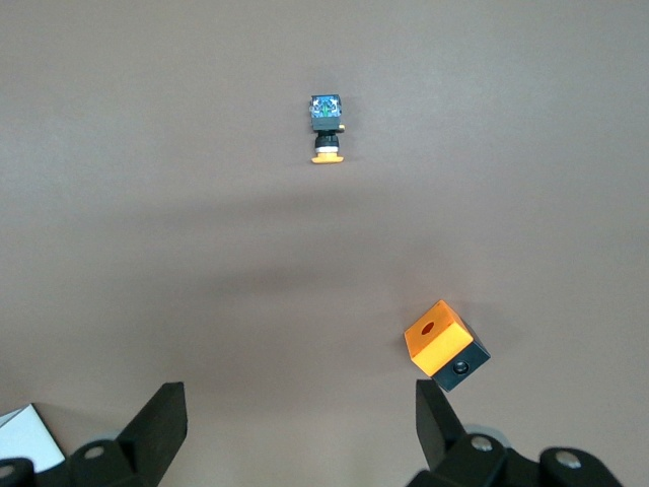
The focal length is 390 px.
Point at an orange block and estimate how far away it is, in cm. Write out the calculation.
Pixel: (438, 335)
Opposite edges: (411, 360), (459, 318)
Apparent size = √((459 − 411)² + (360 − 318)²) = 64 px
Real size ≈ 7.8 cm
Distance = focal length × real size / apparent size = 390 × 7.8 / 64 = 47.5 cm
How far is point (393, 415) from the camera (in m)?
0.578
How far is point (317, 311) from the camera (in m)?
0.547
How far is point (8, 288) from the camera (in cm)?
56.9
